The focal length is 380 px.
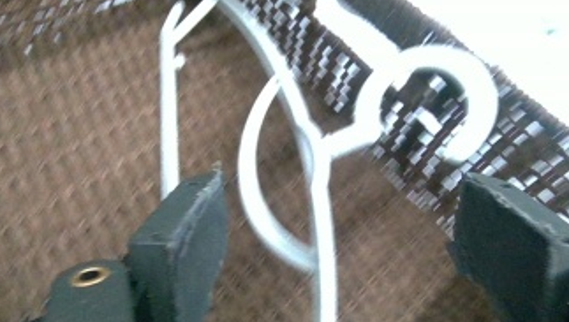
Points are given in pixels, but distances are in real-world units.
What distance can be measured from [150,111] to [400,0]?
0.585 feet

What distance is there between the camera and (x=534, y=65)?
370 millimetres

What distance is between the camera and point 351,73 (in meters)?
0.26

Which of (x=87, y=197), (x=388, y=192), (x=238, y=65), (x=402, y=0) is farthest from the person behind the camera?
(x=238, y=65)

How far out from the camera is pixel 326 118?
0.951 feet

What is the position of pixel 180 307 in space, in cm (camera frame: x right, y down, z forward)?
(-1.9, 2.7, 7.0)

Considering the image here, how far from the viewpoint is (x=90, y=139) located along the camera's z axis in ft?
0.84

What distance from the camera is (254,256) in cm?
23.0

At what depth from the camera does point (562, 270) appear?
6.4 cm

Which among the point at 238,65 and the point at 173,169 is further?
the point at 238,65

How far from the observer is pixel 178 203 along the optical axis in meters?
0.08

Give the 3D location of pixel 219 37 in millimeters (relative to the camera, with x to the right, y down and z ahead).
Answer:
(-52, -100, 315)

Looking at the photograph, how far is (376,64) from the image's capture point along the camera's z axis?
9.23 inches

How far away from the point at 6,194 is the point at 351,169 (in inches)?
8.41

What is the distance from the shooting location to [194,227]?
77 mm

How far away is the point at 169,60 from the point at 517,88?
234 mm

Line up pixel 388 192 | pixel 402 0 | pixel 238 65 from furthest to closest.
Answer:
pixel 238 65 → pixel 388 192 → pixel 402 0

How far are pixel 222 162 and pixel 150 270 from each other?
7.59 inches

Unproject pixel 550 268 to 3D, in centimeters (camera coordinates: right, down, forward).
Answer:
(4.8, 1.9, 6.5)

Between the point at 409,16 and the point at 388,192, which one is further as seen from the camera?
the point at 388,192

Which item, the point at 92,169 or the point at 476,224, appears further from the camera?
the point at 92,169

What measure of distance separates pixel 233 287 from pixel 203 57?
0.586 ft

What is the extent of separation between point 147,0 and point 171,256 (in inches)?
12.35
